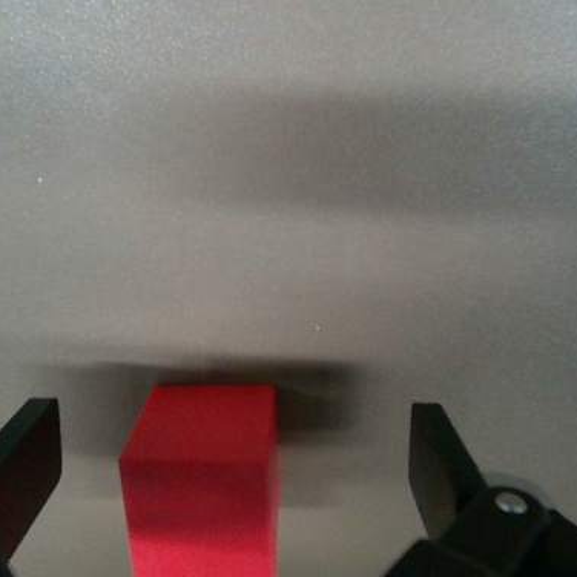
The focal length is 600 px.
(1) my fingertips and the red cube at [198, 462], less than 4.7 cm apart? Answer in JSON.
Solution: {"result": true}
